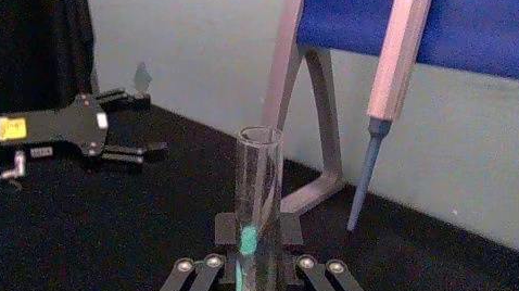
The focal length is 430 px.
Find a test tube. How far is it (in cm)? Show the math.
Pixel: (260, 149)
Endpoints: (236, 219), (279, 219)
Apparent size = 279 − 236 = 43 px
Real size ≈ 1.5 cm
Distance = focal length × real size ÷ apparent size = 430 × 1.5 ÷ 43 = 15.0 cm
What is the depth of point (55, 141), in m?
0.38
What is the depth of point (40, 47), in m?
1.00
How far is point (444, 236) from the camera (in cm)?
45.1
